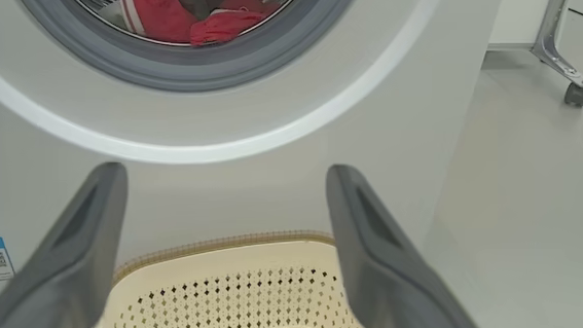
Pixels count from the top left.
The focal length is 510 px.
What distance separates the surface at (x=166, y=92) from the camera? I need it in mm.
Roughly 459mm from the viewpoint.

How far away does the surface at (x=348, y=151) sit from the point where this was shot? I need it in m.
About 0.531m.

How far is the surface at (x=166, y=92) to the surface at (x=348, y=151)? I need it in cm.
Around 19.7cm, point to point.

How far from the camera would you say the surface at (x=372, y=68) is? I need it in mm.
485mm, roughly.

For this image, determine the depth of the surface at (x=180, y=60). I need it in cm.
Around 45.2cm.

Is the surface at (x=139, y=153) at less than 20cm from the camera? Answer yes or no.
no

